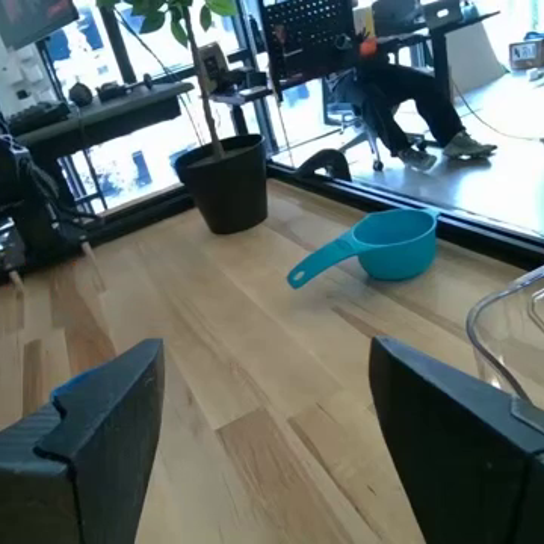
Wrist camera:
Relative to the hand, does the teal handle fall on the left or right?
To bring the tool in line with the teal handle, nudge it right.
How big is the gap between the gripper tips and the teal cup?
Distance from the fingertips to the teal cup: 372 millimetres.
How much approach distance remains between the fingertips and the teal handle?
In the gripper's forward direction, the gap from the tips to the teal handle measures 304 millimetres.
